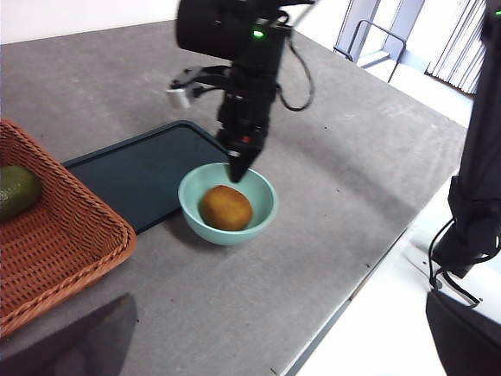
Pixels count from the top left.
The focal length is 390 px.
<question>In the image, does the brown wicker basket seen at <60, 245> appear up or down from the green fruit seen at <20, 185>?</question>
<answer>down</answer>
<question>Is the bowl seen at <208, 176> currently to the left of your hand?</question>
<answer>yes</answer>
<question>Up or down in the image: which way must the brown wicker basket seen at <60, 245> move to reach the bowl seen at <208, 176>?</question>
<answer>up</answer>
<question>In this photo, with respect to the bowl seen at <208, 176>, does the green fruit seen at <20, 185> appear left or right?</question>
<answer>left</answer>
